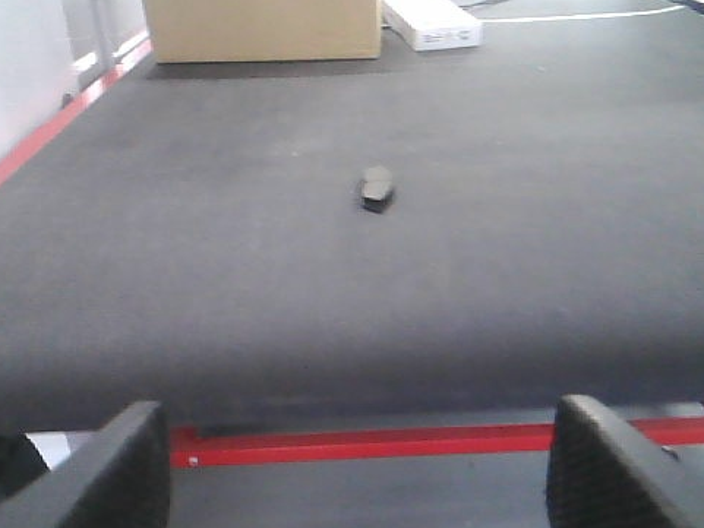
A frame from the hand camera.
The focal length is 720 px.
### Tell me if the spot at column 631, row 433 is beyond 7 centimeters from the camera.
yes

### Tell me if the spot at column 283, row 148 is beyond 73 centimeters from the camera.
yes

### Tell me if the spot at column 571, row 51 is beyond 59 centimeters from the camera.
yes

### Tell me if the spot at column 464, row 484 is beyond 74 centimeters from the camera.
yes

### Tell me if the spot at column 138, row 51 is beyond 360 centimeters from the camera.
no

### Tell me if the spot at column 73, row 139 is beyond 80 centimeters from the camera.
yes

